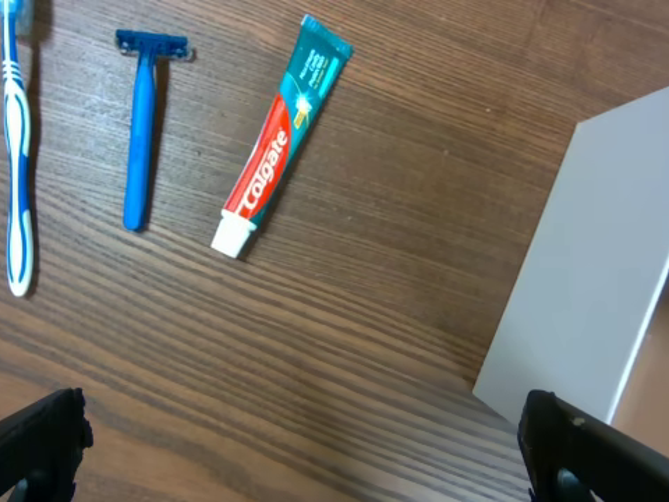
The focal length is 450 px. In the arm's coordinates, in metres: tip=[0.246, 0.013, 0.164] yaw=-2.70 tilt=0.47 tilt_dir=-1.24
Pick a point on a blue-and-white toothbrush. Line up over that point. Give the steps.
Blue-and-white toothbrush: pixel (18, 246)
Spot straight below the gripper: (286, 311)
Error right in the image ≈ -0.152 m
Error up in the image ≈ 0.037 m
Image right, in the arm's axes = (cos(yaw), sin(yaw)) = (cos(-2.70), sin(-2.70)) = (-0.904, -0.427)
Image up, in the arm's axes = (-sin(yaw), cos(yaw)) = (0.427, -0.904)
Move = error right × image right + error up × image up = -0.152 × (-0.904, -0.427) + 0.037 × (0.427, -0.904) = (0.153, 0.031) m
Goal = tip + move = (0.246, 0.013) + (0.153, 0.031) = (0.399, 0.044) m
Length of the move = √(0.153² + 0.031²) = 0.156 m
Already lined up (within 0.02 m)? 0.156 ≥ 0.02, so no
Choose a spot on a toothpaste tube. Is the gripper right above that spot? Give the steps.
Toothpaste tube: pixel (322, 50)
Spot straight below the gripper: (286, 311)
Error right in the image ≈ 0.019 m
Error up in the image ≈ 0.153 m
Image right, in the arm's axes = (cos(yaw), sin(yaw)) = (cos(-2.70), sin(-2.70)) = (-0.904, -0.427)
Image up, in the arm's axes = (-sin(yaw), cos(yaw)) = (0.427, -0.904)
Move = error right × image right + error up × image up = 0.019 × (-0.904, -0.427) + 0.153 × (0.427, -0.904) = (0.048, -0.146) m
Goal = tip + move = (0.246, 0.013) + (0.048, -0.146) = (0.294, -0.133) m
Length of the move = √(0.048² + (-0.146)²) = 0.154 m
Lined up (within 0.02 m)? 0.154 ≥ 0.02, so no
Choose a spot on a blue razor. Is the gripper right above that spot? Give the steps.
Blue razor: pixel (155, 46)
Spot straight below the gripper: (286, 311)
Error right in the image ≈ -0.076 m
Error up in the image ≈ 0.151 m
Image right, in the arm's axes = (cos(yaw), sin(yaw)) = (cos(-2.70), sin(-2.70)) = (-0.904, -0.427)
Image up, in the arm's axes = (-sin(yaw), cos(yaw)) = (0.427, -0.904)
Move = error right × image right + error up × image up = -0.076 × (-0.904, -0.427) + 0.151 × (0.427, -0.904) = (0.133, -0.104) m
Goal = tip + move = (0.246, 0.013) + (0.133, -0.104) = (0.379, -0.091) m
Length of the move = √(0.133² + (-0.104)²) = 0.169 m
Lined up (within 0.02 m)? 0.169 ≥ 0.02, so no
